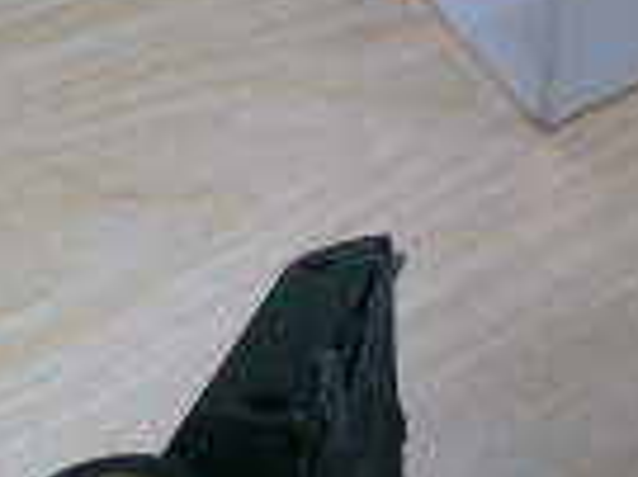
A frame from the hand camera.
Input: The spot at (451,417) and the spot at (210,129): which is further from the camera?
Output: The spot at (210,129)
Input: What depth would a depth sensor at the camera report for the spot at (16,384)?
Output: About 15.4cm
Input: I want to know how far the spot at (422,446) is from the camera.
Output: About 14.2cm
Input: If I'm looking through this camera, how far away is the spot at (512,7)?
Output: About 19.0cm
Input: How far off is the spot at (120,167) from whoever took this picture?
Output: About 17.7cm
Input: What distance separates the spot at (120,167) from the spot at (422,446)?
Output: About 7.0cm
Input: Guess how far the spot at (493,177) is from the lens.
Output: About 16.8cm
